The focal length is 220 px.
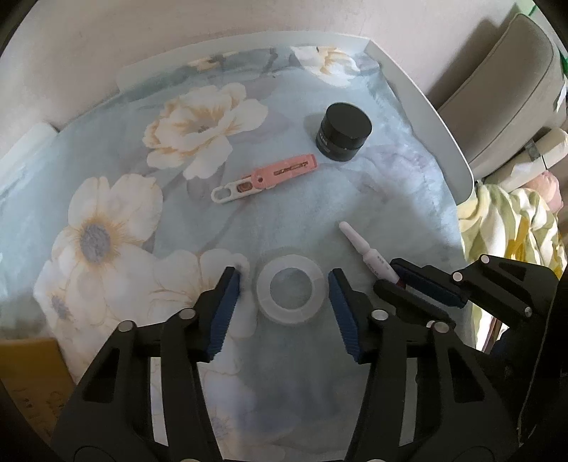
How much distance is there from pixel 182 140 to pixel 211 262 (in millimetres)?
113

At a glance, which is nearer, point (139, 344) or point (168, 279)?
point (139, 344)

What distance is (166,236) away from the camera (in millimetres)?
151

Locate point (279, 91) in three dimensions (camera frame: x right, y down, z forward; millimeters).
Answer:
(-2, -137, 181)

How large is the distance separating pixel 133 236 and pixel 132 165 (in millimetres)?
72

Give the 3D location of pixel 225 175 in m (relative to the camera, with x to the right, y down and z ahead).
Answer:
(-0.045, -0.044, 0.163)

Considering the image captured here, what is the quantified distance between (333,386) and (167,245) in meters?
0.158

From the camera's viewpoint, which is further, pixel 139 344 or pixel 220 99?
pixel 220 99

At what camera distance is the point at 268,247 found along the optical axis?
15.0cm

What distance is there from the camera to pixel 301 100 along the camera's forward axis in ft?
0.592

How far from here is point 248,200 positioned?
156 millimetres

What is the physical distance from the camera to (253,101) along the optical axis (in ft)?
0.585

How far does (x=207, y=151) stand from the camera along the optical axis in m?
0.168

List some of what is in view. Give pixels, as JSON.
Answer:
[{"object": "pink clip", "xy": [269, 175]}, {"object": "black jar", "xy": [342, 132]}, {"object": "clear tape roll", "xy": [290, 290]}]

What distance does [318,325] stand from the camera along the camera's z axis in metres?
0.138

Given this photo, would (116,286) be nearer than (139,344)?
No

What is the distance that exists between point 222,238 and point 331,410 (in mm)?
148

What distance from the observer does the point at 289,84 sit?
0.599ft
